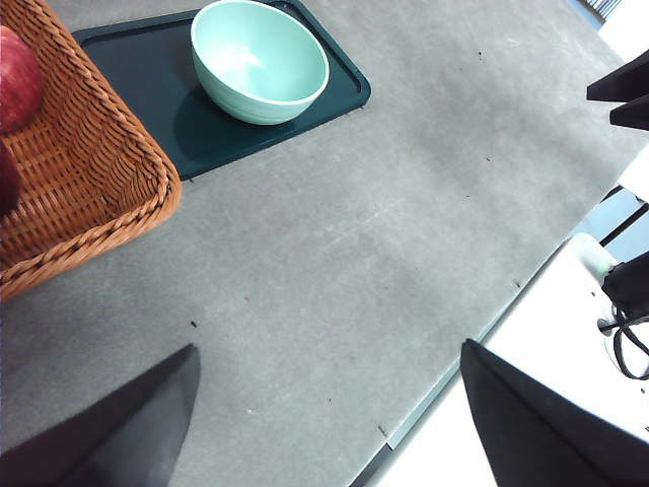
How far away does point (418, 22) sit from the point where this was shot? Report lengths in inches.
Roughly 24.8 in.
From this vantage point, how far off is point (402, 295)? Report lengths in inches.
Roughly 16.1 in.
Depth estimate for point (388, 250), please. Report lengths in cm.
The depth is 42.8 cm.
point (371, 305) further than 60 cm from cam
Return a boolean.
False
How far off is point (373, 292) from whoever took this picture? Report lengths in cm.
About 39.9 cm.
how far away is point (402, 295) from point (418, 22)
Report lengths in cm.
They're about 41.4 cm apart.
